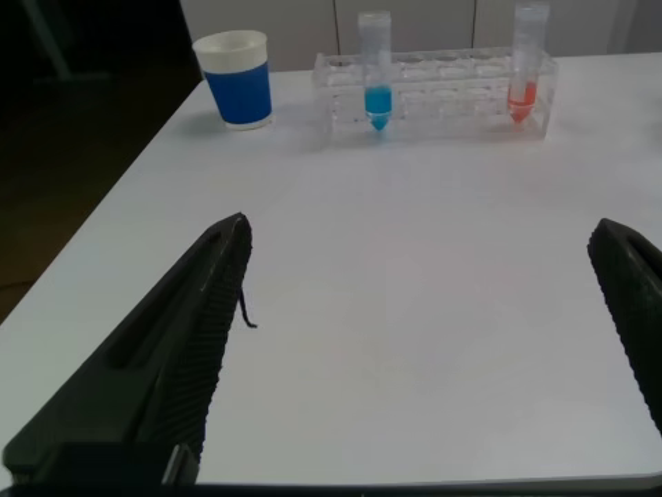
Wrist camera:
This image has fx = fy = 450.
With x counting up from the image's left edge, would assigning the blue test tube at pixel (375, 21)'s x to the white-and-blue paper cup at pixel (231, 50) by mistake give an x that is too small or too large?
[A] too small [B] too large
B

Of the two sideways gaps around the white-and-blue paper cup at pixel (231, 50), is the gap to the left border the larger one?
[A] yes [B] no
B

